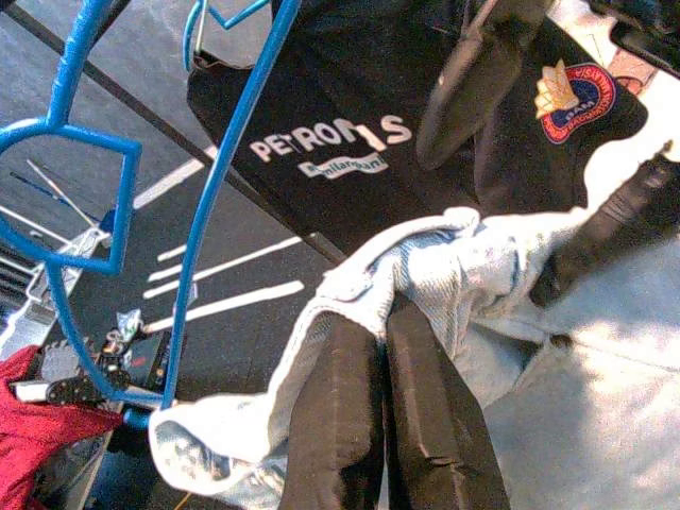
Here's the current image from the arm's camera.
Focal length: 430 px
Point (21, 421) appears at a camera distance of 40.5 in.
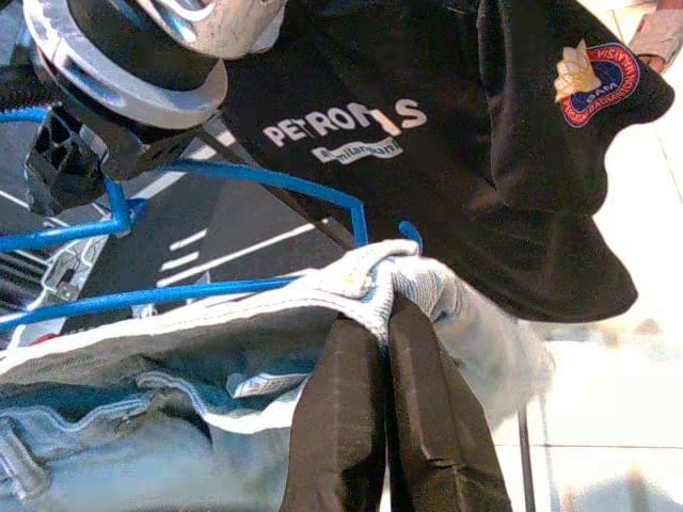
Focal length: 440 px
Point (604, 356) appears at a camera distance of 30.7 in.
